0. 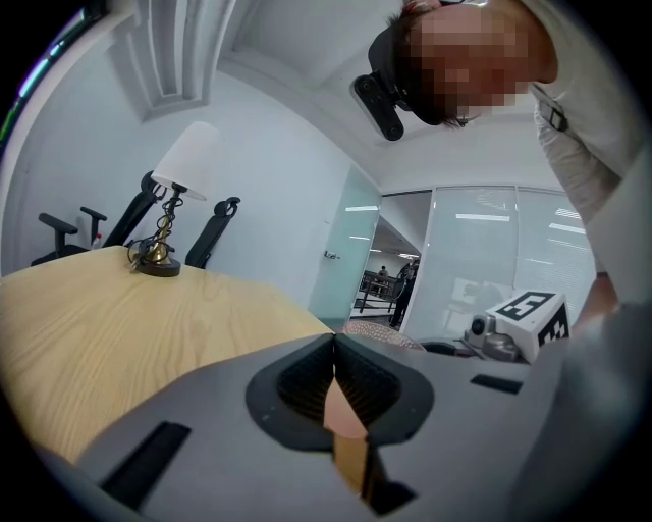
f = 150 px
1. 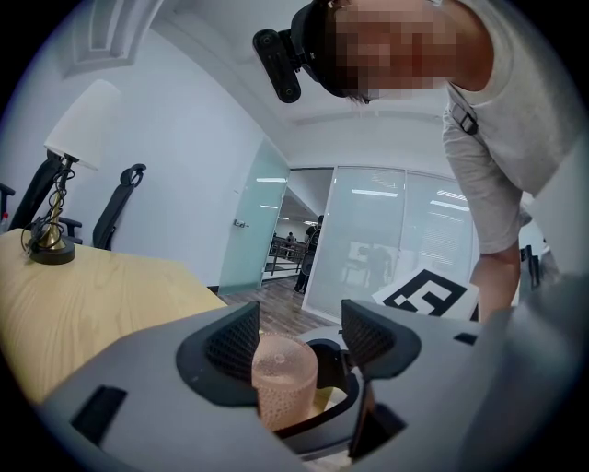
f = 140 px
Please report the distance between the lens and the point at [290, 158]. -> ~2.54 metres
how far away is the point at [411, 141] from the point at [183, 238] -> ~3.46 metres
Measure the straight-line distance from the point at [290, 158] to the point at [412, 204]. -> ~2.27 metres
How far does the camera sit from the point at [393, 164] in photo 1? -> ~1.73 metres
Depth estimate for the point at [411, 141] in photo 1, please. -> ~1.61 metres
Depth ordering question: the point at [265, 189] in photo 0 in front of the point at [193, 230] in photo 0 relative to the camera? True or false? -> false
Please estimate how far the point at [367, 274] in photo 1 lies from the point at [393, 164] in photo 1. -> ~1.69 metres
